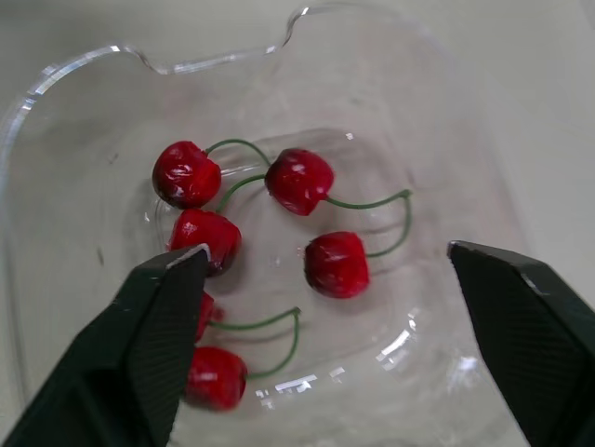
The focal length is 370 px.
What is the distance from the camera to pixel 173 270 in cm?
7.6

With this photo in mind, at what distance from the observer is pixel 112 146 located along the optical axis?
18.7cm

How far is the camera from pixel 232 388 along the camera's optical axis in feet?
0.48

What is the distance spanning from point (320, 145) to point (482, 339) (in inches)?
5.12

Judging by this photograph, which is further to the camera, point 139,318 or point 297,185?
point 297,185

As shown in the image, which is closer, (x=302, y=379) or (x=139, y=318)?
(x=139, y=318)

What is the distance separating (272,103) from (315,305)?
0.11m

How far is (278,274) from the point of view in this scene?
7.11 inches

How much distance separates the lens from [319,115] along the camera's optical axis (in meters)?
0.20

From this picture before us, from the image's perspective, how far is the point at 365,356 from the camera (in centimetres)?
17.4

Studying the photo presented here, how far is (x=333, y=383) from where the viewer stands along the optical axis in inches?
6.73

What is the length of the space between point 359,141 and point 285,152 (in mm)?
45

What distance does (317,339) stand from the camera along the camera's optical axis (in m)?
0.17

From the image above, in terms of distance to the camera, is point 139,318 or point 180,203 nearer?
point 139,318

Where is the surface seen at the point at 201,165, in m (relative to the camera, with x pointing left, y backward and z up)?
(0.046, -0.169, 0.027)

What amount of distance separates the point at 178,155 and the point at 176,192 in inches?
0.67

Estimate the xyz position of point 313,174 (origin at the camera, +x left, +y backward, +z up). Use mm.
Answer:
(-6, -166, 23)

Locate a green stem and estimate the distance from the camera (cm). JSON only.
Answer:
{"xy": [367, 206], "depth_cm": 18.7}
